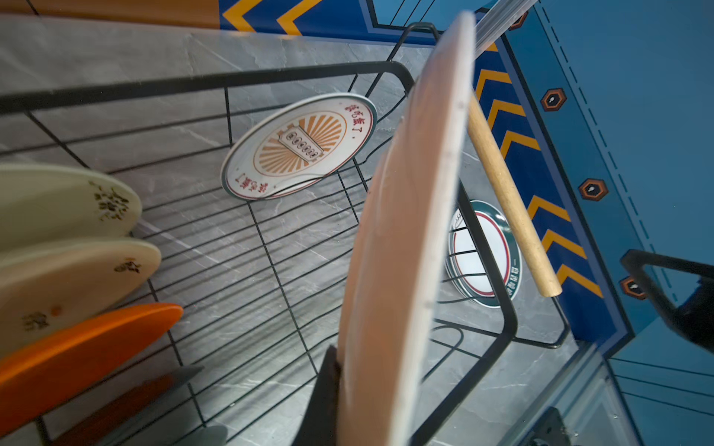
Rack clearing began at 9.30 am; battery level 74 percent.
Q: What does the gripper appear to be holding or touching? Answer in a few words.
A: A pale plate, seen edge-on
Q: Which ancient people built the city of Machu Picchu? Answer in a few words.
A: The Inca
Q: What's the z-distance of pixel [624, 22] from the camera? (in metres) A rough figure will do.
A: 0.44 m.
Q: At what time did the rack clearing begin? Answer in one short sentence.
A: The rack clearing began at 9.30 am.
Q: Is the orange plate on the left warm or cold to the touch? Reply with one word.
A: Unknown
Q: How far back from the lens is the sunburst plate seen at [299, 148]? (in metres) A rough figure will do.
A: 0.28 m.
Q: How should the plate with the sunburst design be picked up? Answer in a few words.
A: Gently, gripping it by the rim
